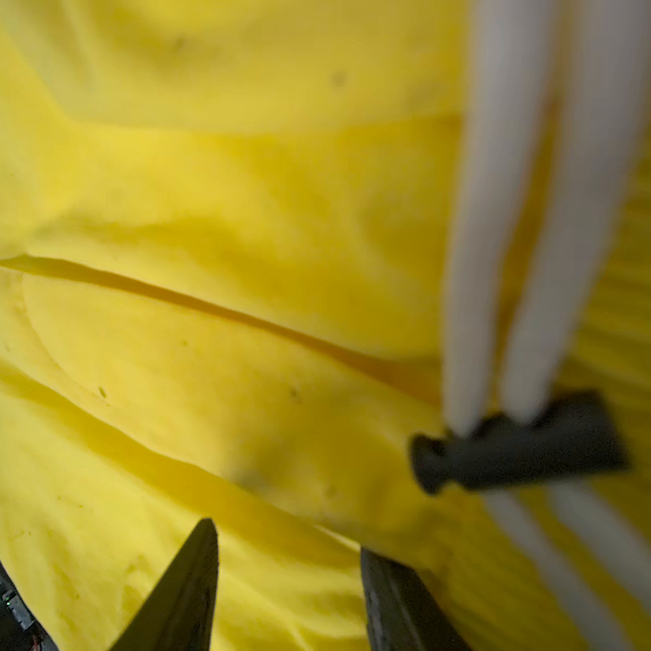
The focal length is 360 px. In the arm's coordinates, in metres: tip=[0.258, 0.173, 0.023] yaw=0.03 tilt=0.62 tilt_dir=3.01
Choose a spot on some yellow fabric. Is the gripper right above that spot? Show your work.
Yellow fabric: at (156, 186)
Going straight down, the gripper lands at: (288, 536)
Offset right in the picture ≈ -0.035 m
Offset up in the picture ≈ 0.079 m
Picture right, in the arm's axes = (cos(yaw), sin(yaw)) = (cos(0.03), sin(0.03)) = (1.000, 0.030)
Picture up, in the arm's axes = (-sin(yaw), cos(yaw)) = (-0.030, 1.000)
Move = offset right × picture right + offset up × picture up = -0.035 × (1.000, 0.030) + 0.079 × (-0.030, 1.000) = (-0.037, 0.078) m
New position = tip + move = (0.258, 0.173) + (-0.037, 0.078) = (0.221, 0.251) m
Distance to move = √((-0.037)² + 0.078²) = 0.086 m
Lined up (within 0.02 m)? 0.086 ≥ 0.02, so no
